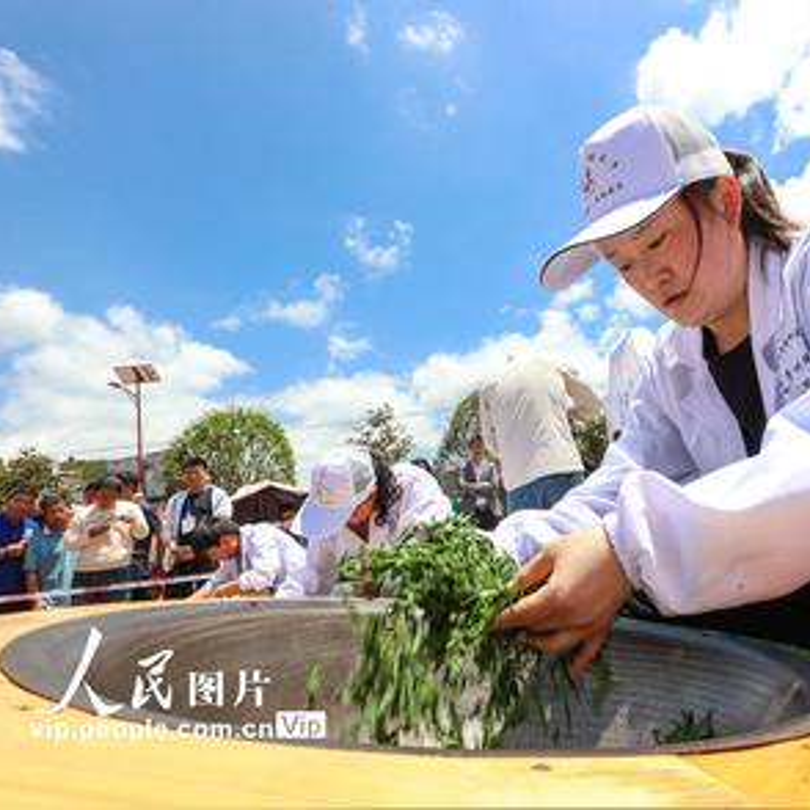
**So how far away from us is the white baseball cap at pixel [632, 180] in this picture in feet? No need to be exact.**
4 ft

